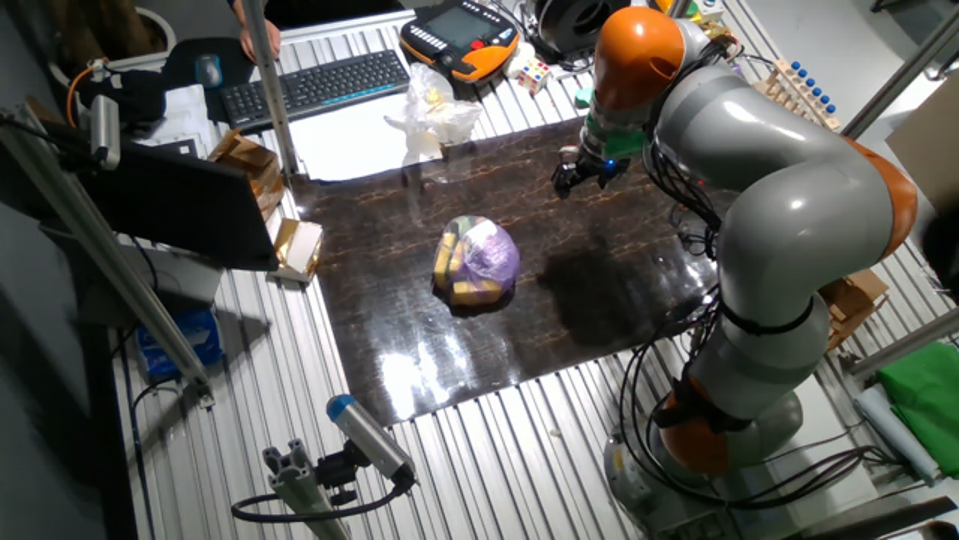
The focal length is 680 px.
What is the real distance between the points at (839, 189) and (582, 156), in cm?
55.9
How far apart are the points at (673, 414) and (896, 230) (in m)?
0.391
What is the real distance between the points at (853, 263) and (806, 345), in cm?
13.8
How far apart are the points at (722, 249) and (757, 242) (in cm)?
5.5
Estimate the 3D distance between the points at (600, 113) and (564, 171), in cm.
16.5
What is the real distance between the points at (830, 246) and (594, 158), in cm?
55.1
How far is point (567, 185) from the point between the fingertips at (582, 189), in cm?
7.3
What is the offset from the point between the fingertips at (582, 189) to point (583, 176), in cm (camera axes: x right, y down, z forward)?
-1.0, -1.5, -8.4
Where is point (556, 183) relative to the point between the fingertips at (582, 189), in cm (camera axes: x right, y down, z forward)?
-5.8, -0.3, -6.7
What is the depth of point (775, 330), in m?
0.800
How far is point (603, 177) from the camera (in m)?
1.341
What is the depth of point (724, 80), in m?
0.860
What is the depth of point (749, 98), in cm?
83.3
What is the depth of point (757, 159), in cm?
82.4
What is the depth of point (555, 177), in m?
1.279
